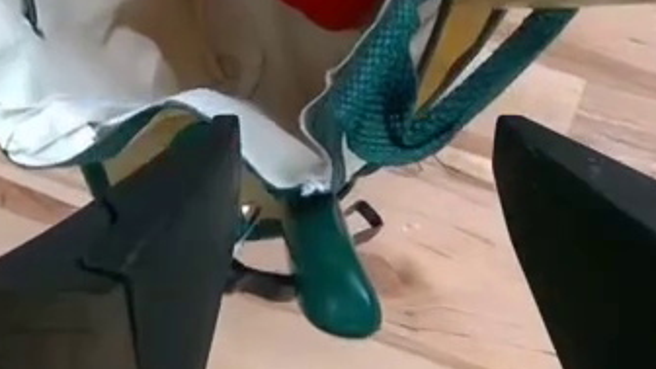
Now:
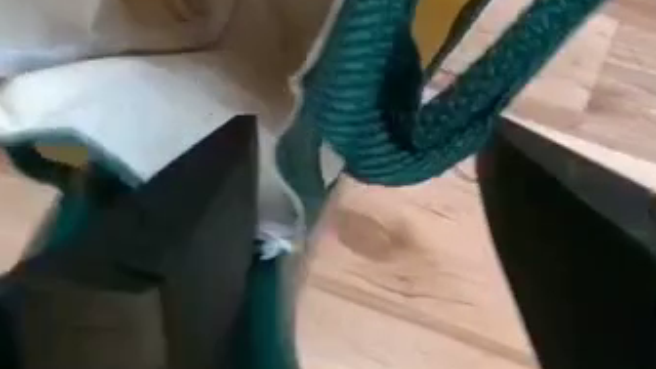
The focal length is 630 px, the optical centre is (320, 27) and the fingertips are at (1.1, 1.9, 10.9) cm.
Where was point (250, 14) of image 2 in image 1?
[274, 76]
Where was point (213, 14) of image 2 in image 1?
[242, 78]
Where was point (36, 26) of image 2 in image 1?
[110, 84]
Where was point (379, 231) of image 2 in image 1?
[389, 270]
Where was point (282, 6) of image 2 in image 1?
[300, 69]
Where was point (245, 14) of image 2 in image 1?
[269, 77]
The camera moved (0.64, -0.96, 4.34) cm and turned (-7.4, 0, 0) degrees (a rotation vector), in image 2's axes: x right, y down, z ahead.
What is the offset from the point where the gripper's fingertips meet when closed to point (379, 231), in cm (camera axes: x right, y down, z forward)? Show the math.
Match in image 1: (389, 270)
Lens distortion: small
With the camera's turn undone = (389, 270) rotated by (7.4, 0, 0) degrees = (386, 180)
Parallax in y = 180 - 231 = -51 px
Pixels from centre = 180 - 27 = 153 px
Depth = (focal length * move down - pixels from centre * move ahead) / parallax = (630 * (-0.96) - 153 * 4.34) / (-51) = (-604.8 - 664.02) / (-51) = -1268.82 / (-51) = 24.9 cm
Right of the camera = (x - centre x) * depth / focal length = (379 - 320) * 24.9 / 630 = 2.3 cm
Down from the camera = (y - centre y) * depth / focal length = (231 - 27) * 24.9 / 630 = 8.1 cm
Offset = (right, down, depth) - fingertips = (2.3, 8.1, 24.9) - (1.1, 1.9, 10.9) = (1.2, 6.2, 14.0) cm
Would the fingertips close on that exact spot? no
